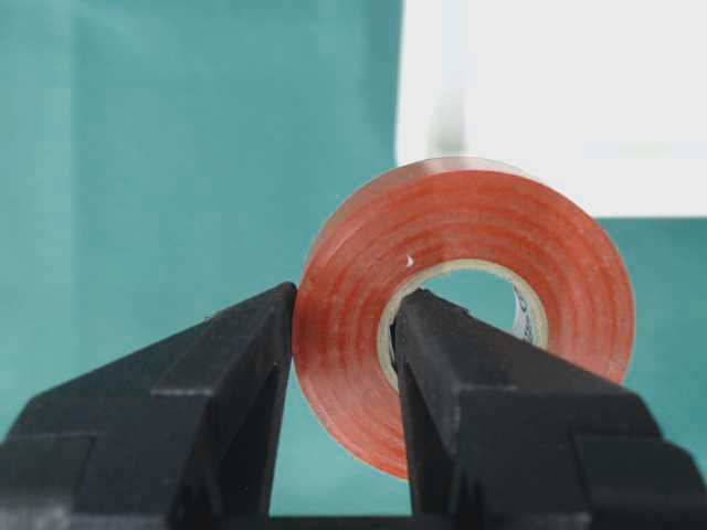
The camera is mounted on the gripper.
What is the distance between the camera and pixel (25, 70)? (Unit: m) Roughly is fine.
It's 0.32 m away.
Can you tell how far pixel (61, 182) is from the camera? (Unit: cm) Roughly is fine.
It's about 33 cm away.
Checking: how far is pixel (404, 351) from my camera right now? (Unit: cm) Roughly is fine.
Pixel (404, 351) sits about 13 cm away.
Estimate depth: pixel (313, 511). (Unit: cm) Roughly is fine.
Depth: 39 cm.
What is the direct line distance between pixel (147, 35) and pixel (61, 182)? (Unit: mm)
My estimate is 78 mm.
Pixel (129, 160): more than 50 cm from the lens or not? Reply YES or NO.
NO
